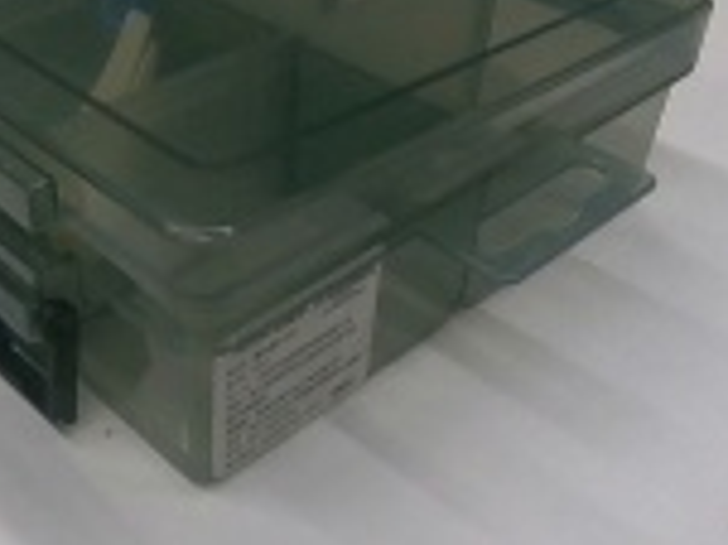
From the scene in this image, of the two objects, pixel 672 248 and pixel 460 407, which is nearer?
pixel 460 407

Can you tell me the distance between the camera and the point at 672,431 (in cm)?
18.9

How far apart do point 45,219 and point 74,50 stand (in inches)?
3.09

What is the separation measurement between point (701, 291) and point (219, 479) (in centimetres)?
10.8

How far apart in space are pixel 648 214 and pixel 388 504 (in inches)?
4.06

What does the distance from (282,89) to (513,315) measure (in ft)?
0.205

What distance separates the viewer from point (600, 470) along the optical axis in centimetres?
18.0

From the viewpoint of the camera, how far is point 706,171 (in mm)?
255

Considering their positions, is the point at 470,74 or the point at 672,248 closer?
the point at 470,74

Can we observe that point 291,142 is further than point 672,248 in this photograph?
No

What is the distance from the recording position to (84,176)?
14.3 centimetres

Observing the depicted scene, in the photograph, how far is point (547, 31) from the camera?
0.638 feet

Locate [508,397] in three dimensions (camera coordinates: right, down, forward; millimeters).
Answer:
(25, 22, 190)

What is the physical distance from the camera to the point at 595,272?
0.222m

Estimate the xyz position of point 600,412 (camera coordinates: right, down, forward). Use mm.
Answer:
(41, 25, 190)

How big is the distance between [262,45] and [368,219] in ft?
0.184

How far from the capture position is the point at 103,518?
0.524 ft

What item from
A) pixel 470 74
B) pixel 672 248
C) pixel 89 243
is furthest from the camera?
pixel 672 248

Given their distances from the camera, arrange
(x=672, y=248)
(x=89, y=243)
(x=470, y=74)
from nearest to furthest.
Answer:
(x=89, y=243)
(x=470, y=74)
(x=672, y=248)

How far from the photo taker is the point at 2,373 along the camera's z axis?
0.176 m

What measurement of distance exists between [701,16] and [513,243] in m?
0.075

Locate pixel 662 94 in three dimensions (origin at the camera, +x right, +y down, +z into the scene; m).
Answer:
(0.059, -0.036, 0.220)

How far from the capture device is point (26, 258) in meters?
0.156
